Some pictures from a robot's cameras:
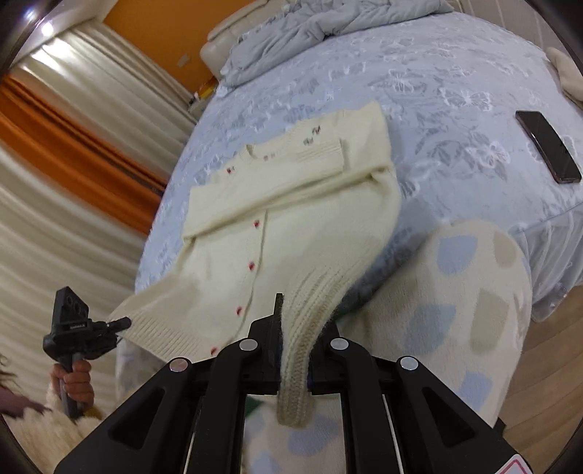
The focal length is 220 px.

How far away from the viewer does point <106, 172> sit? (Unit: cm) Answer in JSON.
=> {"estimate_cm": 105.5}
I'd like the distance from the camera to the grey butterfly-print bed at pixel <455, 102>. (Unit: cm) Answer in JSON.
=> {"estimate_cm": 28.0}
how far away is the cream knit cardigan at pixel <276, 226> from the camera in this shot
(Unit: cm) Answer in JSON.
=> {"estimate_cm": 35.0}
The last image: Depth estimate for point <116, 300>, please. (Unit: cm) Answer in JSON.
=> {"estimate_cm": 104.0}
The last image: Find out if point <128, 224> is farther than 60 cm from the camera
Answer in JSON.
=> {"estimate": true}
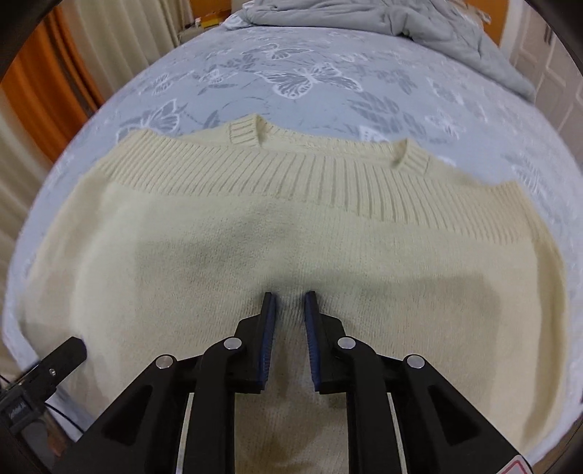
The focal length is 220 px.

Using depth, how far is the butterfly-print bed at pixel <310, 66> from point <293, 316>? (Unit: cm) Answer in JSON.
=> {"estimate_cm": 39.9}
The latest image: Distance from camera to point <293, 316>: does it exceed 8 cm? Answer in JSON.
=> {"estimate": true}
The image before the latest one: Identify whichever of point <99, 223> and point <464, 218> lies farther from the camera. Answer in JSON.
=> {"estimate": "point <99, 223>"}
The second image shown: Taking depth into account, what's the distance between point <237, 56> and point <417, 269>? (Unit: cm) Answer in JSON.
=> {"estimate_cm": 52.8}
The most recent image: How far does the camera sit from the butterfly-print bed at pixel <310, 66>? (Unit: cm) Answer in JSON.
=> {"estimate_cm": 30.2}
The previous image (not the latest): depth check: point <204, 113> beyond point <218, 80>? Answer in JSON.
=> {"estimate": false}
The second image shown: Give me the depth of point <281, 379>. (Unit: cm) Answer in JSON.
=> {"estimate_cm": 9.5}
